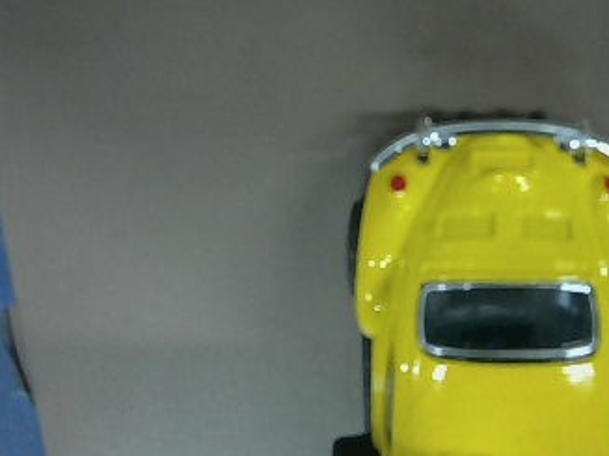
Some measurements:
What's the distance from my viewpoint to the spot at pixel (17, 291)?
~6.9 inches.

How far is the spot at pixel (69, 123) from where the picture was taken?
~6.2 inches.

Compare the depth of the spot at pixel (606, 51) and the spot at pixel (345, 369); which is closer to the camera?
The spot at pixel (606, 51).

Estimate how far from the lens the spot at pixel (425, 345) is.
~5.1 inches.

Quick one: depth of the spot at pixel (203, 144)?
~6.1 inches.

